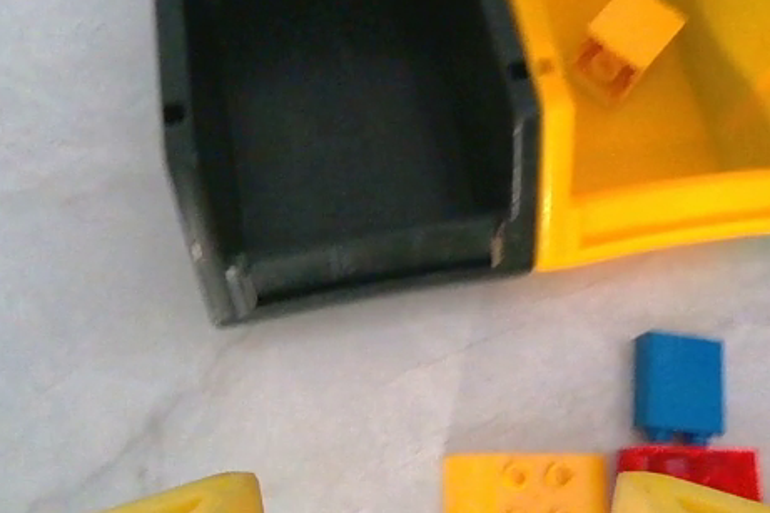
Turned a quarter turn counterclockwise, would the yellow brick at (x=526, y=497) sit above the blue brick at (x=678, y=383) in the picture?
No.
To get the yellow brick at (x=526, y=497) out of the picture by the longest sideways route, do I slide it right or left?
Left.
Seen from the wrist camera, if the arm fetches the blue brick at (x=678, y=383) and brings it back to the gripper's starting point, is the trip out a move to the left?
No.
